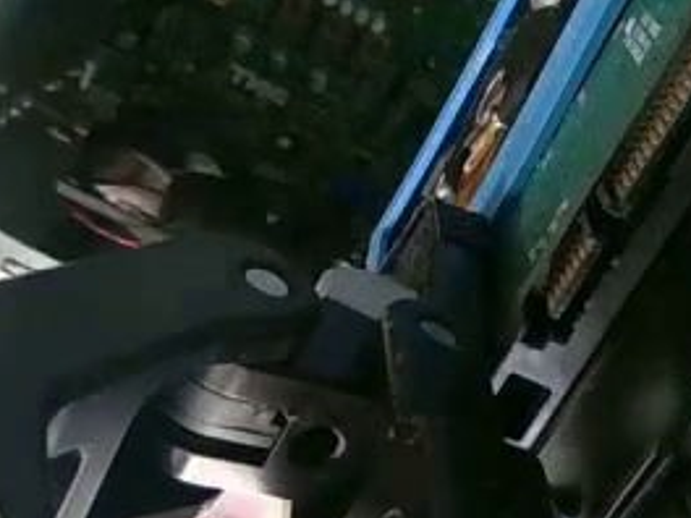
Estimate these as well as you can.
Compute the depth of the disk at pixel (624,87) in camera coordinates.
approximately 13.0 cm
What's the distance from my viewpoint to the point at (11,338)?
approximately 8.9 cm
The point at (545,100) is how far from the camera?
approximately 15.5 cm
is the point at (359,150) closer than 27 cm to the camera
no
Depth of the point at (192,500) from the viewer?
approximately 10.6 cm
